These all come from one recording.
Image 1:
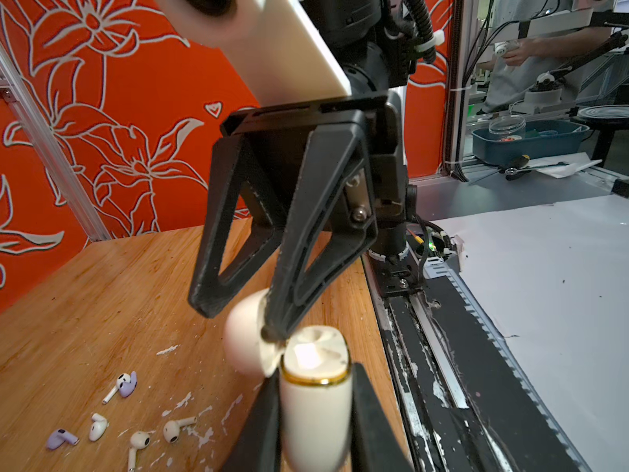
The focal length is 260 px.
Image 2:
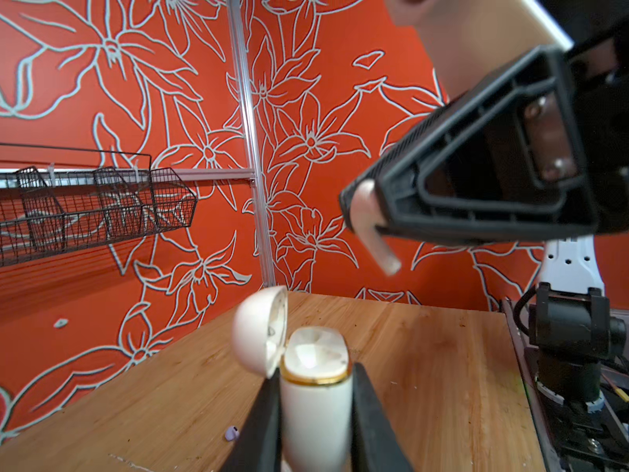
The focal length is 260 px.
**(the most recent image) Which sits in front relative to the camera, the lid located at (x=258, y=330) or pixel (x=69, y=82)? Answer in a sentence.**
The lid located at (x=258, y=330) is nearer the lens.

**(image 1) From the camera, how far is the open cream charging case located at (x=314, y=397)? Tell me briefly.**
7.0 cm, roughly.

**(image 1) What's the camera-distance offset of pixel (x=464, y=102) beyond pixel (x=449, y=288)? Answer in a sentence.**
My estimate is 24.6 cm.

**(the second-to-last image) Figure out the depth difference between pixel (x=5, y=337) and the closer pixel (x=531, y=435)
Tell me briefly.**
Around 22.3 cm, I think.

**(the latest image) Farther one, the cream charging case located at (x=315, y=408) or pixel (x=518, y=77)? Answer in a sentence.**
That would be pixel (x=518, y=77).

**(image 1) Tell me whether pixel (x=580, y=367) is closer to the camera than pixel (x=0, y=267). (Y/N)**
Y

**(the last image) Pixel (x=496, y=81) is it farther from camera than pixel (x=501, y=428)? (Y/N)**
N

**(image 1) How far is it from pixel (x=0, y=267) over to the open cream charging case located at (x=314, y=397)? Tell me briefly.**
Close to 82.3 cm.

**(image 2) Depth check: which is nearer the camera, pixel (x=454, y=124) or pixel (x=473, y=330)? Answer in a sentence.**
Pixel (x=454, y=124) is closer.

